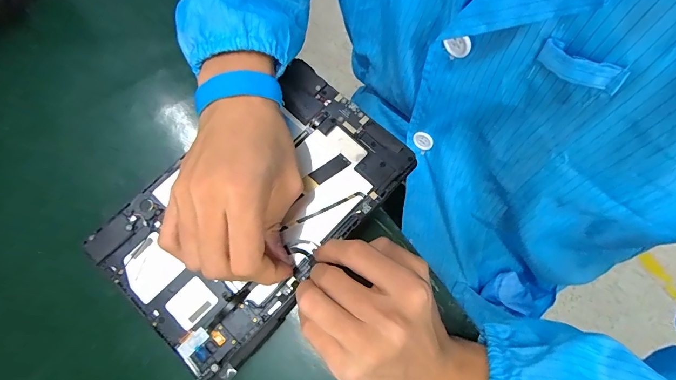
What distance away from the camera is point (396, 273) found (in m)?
0.21

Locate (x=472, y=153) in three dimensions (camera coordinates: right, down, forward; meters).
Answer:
(0.119, -0.032, 0.298)

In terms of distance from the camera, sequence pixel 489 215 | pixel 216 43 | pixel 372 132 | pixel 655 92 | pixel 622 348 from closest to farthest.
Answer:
pixel 655 92 < pixel 622 348 < pixel 216 43 < pixel 372 132 < pixel 489 215

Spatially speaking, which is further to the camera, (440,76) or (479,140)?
(479,140)

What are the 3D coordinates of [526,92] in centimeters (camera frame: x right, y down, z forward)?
(11.7, -6.1, 21.0)

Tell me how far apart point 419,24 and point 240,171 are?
0.17 metres

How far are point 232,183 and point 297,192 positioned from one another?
0.192 ft

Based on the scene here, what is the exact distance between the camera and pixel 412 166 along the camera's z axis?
29.0cm

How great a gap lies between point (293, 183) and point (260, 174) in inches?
1.50

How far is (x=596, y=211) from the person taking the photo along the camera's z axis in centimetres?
21.2

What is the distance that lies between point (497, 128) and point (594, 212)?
0.09 m

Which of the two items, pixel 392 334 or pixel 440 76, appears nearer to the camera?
pixel 392 334

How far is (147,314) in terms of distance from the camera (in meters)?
0.26

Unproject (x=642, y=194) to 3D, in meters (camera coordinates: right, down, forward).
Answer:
(0.163, 0.002, 0.178)

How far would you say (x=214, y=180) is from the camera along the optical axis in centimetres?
21.1

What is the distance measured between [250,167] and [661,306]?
1249 millimetres

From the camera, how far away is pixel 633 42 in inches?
5.86

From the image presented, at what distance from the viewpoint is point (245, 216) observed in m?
0.21

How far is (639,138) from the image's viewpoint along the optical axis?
16.3cm

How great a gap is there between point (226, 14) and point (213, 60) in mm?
34

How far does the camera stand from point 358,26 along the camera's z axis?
0.34 meters

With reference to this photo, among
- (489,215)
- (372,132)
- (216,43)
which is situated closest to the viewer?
(216,43)
